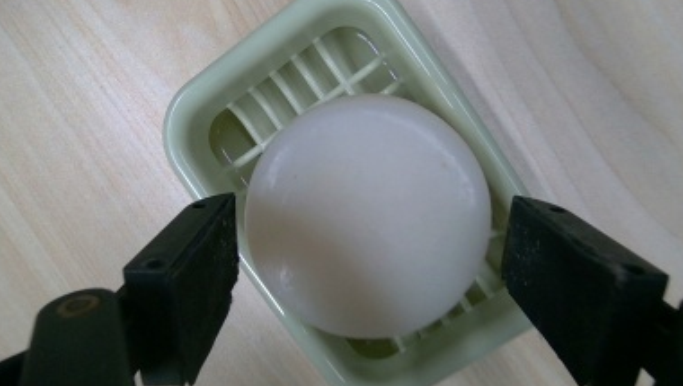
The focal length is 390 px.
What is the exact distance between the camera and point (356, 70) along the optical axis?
0.132m

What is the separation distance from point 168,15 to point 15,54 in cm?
6.6

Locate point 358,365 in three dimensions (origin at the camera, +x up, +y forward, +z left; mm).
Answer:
(-57, 130, -6)

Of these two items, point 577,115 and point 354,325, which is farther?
point 577,115

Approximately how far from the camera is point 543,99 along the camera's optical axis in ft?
0.465

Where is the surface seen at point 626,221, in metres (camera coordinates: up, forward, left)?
(-0.011, 0.146, -0.105)

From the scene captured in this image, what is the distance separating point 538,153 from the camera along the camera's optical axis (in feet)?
0.474

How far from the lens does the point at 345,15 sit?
0.114 metres

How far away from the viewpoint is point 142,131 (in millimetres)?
153

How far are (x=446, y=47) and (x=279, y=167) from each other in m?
0.083

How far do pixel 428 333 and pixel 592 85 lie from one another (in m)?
0.105

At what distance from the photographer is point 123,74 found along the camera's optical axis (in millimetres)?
151

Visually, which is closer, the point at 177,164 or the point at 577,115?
the point at 177,164

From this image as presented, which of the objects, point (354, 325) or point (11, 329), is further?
point (11, 329)

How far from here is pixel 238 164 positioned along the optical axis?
0.135m

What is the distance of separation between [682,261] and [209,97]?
0.580 ft

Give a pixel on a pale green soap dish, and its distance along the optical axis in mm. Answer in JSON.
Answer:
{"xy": [221, 99], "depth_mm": 123}

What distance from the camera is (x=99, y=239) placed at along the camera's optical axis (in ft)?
0.523
